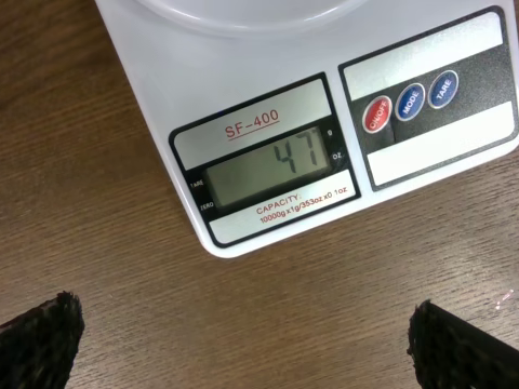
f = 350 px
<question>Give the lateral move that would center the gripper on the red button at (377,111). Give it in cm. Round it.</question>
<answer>right 5</answer>
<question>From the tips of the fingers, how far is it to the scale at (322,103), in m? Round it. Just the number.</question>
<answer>0.09</answer>
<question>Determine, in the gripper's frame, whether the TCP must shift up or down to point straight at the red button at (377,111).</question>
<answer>up</answer>
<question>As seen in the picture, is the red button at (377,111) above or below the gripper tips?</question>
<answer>above</answer>
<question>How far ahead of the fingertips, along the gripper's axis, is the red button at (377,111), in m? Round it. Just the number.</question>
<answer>0.08</answer>
